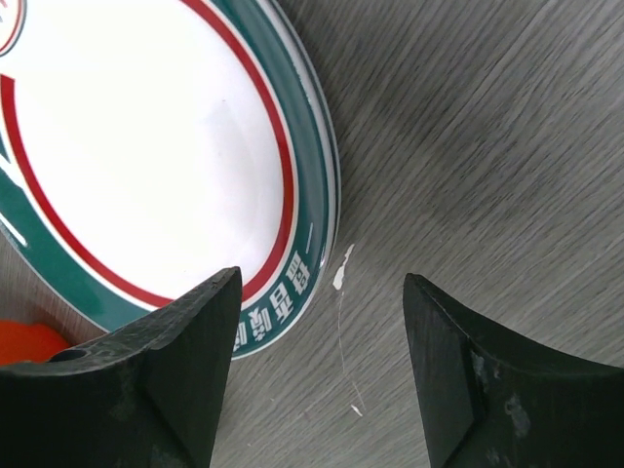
The scene depth at the spot at 93,105 is 204mm.
Of the spot at 581,327 and the spot at 263,402, the camera is farther from the spot at 263,402.
The distance from the camera to the spot at 604,360 is 161mm.
The spot at 75,63 sits 196mm from the camera.
